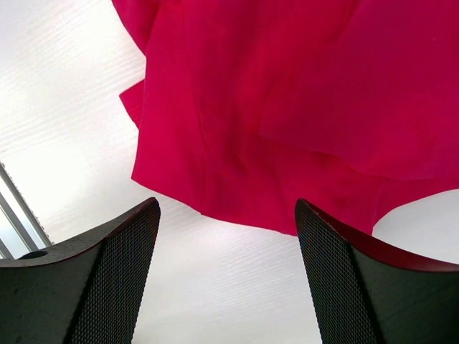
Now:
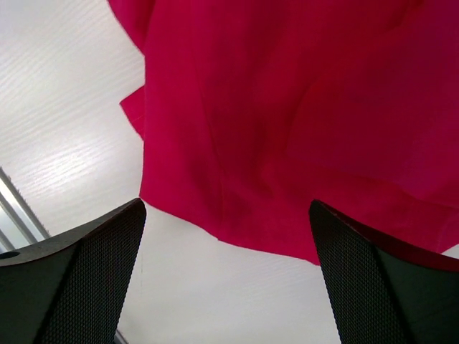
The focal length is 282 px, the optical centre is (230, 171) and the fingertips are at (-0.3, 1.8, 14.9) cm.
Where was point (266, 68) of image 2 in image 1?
[243, 68]
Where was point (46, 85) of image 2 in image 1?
[52, 79]
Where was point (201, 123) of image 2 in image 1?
[191, 113]
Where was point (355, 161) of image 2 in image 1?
[311, 142]
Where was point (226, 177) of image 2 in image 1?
[210, 159]
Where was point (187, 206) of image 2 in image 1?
[176, 185]
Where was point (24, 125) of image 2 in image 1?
[26, 114]
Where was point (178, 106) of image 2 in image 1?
[172, 98]
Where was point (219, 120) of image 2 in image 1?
[206, 109]
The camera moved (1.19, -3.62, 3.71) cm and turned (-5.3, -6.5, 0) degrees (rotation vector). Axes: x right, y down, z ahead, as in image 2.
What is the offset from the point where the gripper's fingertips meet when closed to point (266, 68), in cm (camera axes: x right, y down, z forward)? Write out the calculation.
Same point in image 1: (243, 68)
Lens distortion: small
Corrected for the turn = (243, 68) rotated by (5.3, 6.5, 0) degrees = (277, 36)
Shift in y = 36 − 68 = -32 px
Pixels from centre = 36 − 171 = -135 px
Depth = (focal length × move down − pixels from centre × move ahead) / shift = (282 × (-3.62) − (-135) × 3.71) / (-32) = (-1020.84 − (-500.85)) / (-32) = -519.99 / (-32) = 16.2 cm
Right of the camera = (x − centre x) × depth / focal length = (266 − 230) × 16.2 / 282 = 2.1 cm
Down from the camera = (y − centre y) × depth / focal length = (68 − 171) × 16.2 / 282 = -5.9 cm
From the fingertips = (right, down, depth) − fingertips = (2.1, -5.9, 16.2) − (-0.3, 1.8, 14.9) = (2.4, -7.7, 1.3) cm
Would closing now pinch that exact spot? no
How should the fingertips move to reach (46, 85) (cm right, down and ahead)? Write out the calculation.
Same point in image 1: (52, 79)
Lens distortion: small
Corrected for the turn = (52, 79) rotated by (5.3, 6.5, 0) degrees = (89, 56)
Shift in x = 89 − 46 = 43 px
Pixels from centre = 89 − 230 = -141 px
Depth = (focal length × move right − pixels from centre × move ahead) / shift = (282 × 1.19 − (-141) × 3.71) / 43 = (335.58 − (-523.11)) / 43 = 858.69 / 43 = 20.0 cm
Right of the camera ≈ -13.3 cm
Down from the camera ≈ -6.2 cm
From the fingertips = (right, down, depth) − fingertips = (-13.3, -6.2, 20.0) − (-0.3, 1.8, 14.9) = (-13.0, -8.0, 5.1) cm
Would closing now pinch that exact spot? no
